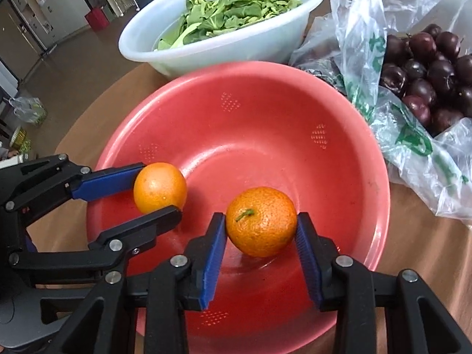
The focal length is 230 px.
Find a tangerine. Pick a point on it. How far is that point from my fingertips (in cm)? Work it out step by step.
Where the fingertips would meet: pixel (261, 223), depth ≈ 12.9 cm
Tangerine: pixel (261, 217), depth ≈ 10.9 cm
Forward = object depth − fingertip depth = 10.9 − 12.9 = -2.0 cm
Right of the fingertips ≈ 0.0 cm
Down from the fingertips ≈ -0.9 cm
Straight-line distance = √(forward² + right² + down²) = √((-2.0)² + 0.0² + (-0.9)²) = 2.2 cm
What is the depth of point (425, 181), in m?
0.12
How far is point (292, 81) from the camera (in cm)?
14.7
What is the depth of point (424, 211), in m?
0.14
